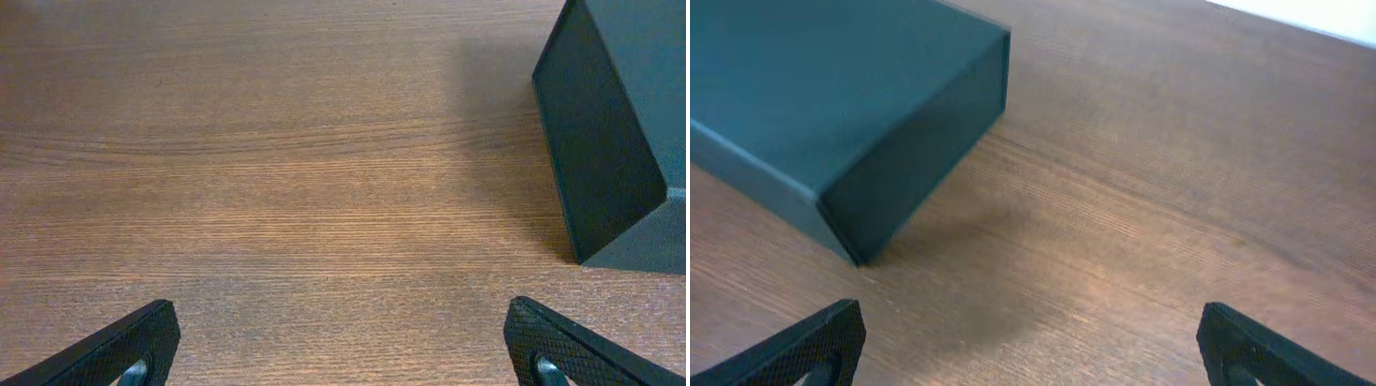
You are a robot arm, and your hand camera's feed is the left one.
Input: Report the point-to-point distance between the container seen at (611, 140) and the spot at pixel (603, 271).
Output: approx 3.3 inches
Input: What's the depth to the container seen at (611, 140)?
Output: About 7.6 inches from the camera.
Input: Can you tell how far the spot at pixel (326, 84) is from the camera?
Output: 12.9 inches or so.
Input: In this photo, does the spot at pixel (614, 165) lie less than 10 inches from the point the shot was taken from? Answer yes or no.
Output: Yes.
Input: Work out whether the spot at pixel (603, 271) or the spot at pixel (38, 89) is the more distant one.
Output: The spot at pixel (38, 89) lies farther out.
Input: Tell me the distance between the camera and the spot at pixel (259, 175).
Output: It's roughly 10.9 inches from the lens.
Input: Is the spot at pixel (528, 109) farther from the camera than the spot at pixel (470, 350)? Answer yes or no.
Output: Yes.
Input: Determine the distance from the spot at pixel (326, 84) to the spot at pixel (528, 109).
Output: approx 7.1 inches
